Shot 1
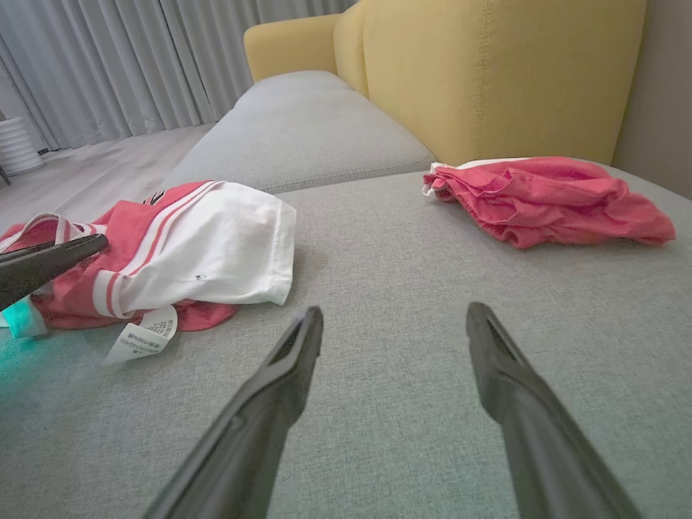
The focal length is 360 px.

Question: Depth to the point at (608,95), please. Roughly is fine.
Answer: 57 centimetres

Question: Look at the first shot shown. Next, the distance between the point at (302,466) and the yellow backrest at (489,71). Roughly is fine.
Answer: 60 centimetres

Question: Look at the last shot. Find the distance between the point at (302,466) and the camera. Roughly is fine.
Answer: 17 centimetres

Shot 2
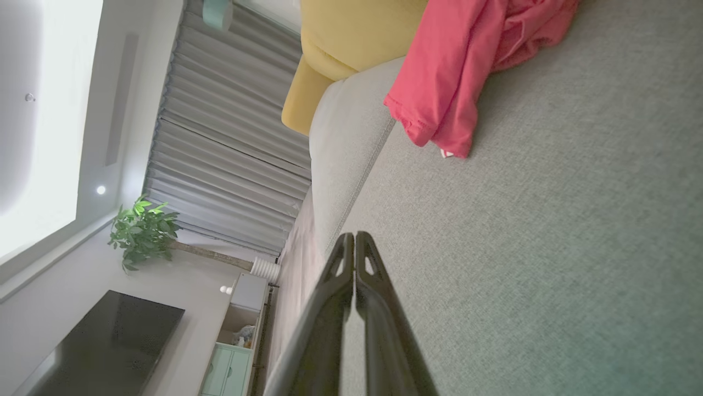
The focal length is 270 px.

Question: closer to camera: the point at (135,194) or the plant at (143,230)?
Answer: the plant at (143,230)

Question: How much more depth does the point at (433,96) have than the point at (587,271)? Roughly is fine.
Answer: 9 centimetres

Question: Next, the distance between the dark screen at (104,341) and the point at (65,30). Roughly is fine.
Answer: 245 centimetres

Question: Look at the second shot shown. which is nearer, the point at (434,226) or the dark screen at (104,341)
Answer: the point at (434,226)

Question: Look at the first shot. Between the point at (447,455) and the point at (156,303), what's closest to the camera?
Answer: the point at (447,455)

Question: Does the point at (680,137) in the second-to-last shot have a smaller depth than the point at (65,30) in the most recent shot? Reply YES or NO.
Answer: YES

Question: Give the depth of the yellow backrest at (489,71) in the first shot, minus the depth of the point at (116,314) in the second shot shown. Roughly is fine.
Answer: -177 centimetres

